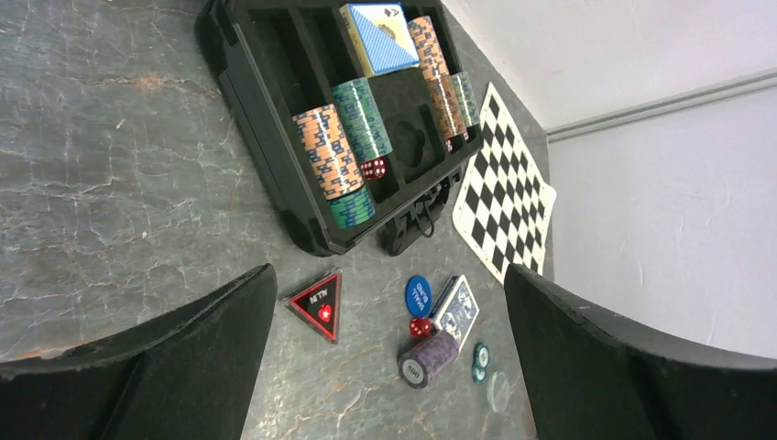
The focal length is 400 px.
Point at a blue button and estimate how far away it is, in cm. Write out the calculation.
Location: (416, 289)
Opposite edges: (418, 275), (418, 316)
Size in the image = 316 - 275 = 41 px
Actual size: about 4.8 cm
Depth = focal length * actual size / size in the image = 400 * 4.8 / 41 = 46.8 cm
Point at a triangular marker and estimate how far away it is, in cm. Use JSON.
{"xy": [314, 302], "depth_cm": 34.3}
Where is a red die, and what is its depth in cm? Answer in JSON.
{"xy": [376, 169], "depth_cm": 36.9}
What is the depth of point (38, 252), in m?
0.212
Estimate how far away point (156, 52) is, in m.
0.273
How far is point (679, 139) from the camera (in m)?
0.817
